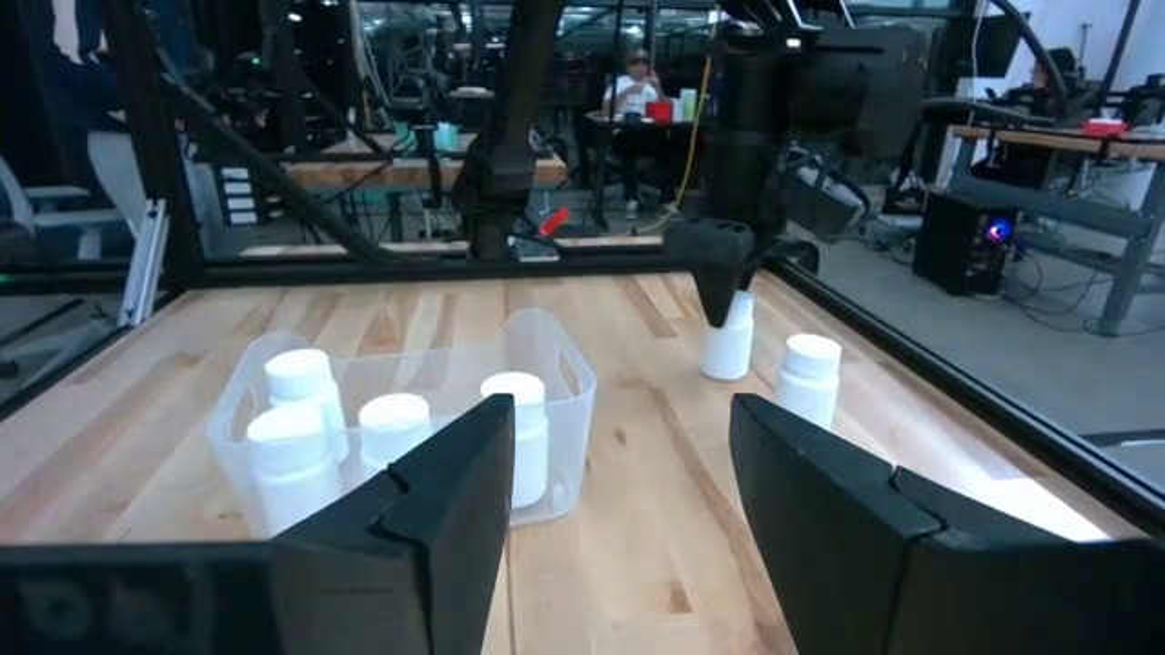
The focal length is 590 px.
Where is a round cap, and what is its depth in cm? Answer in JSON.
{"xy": [810, 352], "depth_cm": 39.5}
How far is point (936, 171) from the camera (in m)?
3.64
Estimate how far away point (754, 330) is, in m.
0.61
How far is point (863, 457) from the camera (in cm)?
7.9
